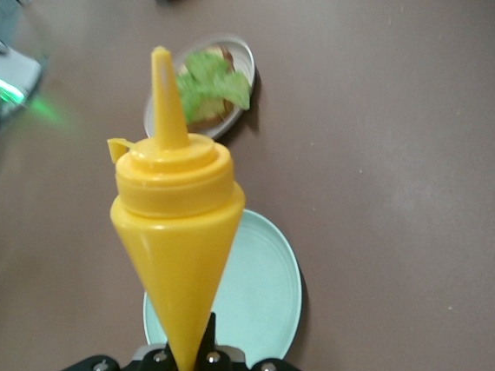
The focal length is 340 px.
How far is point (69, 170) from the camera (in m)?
0.674
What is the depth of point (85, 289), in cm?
51.6
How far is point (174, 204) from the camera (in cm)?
10.6
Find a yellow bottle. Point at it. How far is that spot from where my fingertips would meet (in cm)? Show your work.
Where the fingertips would meet: at (197, 332), depth ≈ 16.4 cm
Yellow bottle: at (177, 208), depth ≈ 10.6 cm
Ahead = object depth - fingertip depth = 10.6 - 16.4 = -5.8 cm
Right of the fingertips ≈ -0.2 cm
Down from the fingertips ≈ -6.0 cm
Total distance = √(ahead² + right² + down²) = √((-5.8)² + (-0.2)² + (-6.0)²) = 8.3 cm
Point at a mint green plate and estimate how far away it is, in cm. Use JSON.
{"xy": [258, 299], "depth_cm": 35.1}
